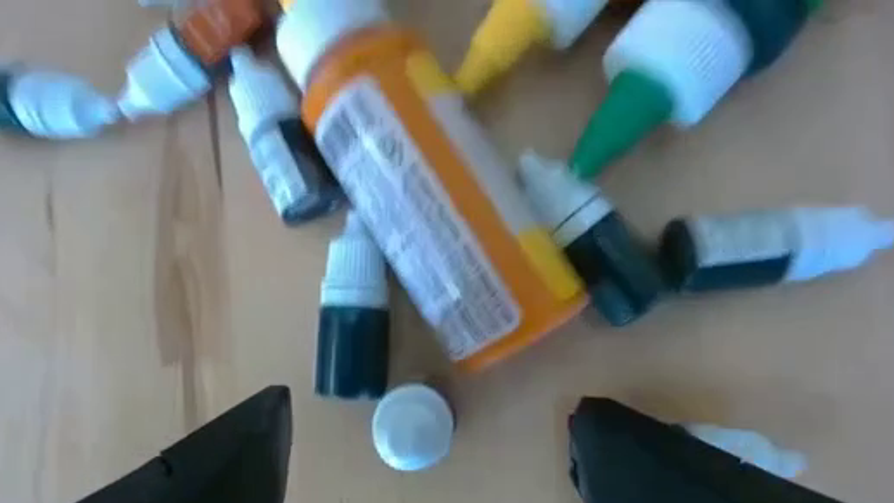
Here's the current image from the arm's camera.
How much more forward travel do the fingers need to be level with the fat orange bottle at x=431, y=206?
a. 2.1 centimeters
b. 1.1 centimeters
a
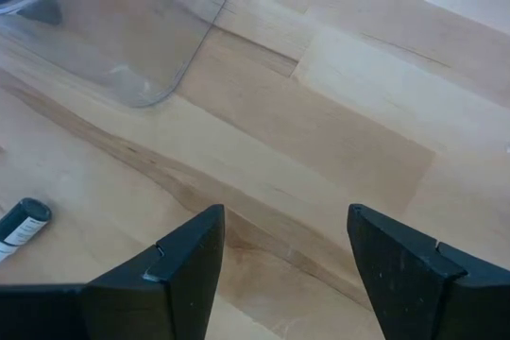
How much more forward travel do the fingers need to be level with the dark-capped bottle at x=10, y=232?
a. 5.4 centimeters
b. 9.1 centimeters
a
